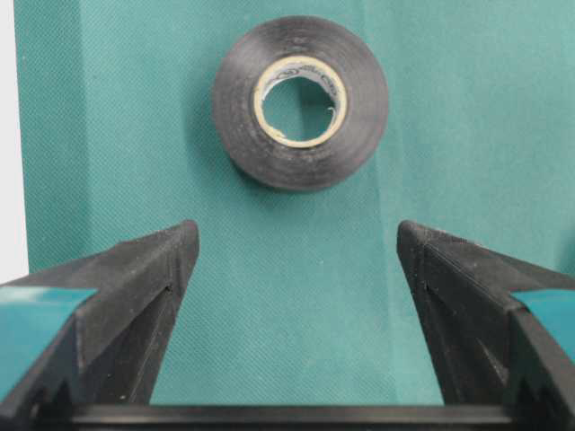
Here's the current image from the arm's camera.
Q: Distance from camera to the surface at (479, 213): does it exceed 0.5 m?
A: no
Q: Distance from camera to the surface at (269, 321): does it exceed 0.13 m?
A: yes
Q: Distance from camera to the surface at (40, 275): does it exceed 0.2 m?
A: no
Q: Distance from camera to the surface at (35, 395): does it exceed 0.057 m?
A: yes
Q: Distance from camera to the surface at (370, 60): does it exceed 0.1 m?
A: yes
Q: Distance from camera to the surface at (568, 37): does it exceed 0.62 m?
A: no
